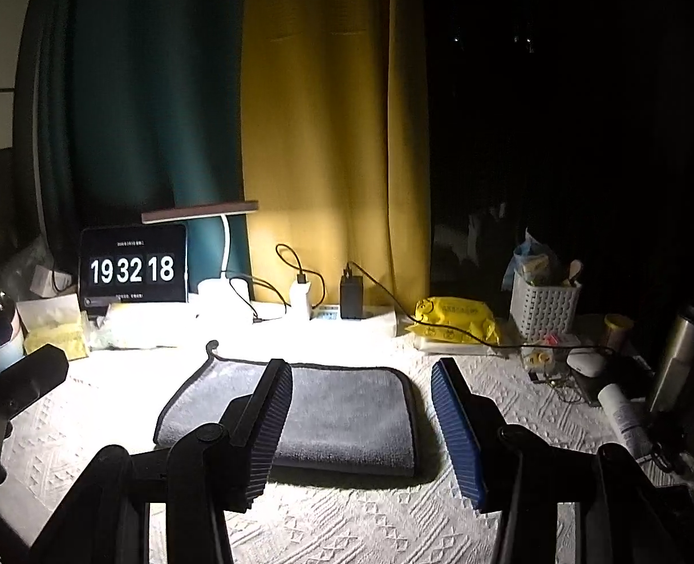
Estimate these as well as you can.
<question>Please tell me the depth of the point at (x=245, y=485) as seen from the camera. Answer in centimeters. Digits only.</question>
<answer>6.8</answer>
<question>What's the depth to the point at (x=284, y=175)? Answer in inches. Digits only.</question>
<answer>22.4</answer>
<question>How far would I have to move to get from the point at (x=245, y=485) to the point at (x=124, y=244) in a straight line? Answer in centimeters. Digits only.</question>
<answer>69.5</answer>
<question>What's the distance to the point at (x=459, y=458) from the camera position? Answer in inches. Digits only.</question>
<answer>3.2</answer>
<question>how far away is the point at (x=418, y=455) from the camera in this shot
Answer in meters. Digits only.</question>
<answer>0.333</answer>
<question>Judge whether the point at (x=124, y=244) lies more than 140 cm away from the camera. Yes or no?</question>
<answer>No</answer>
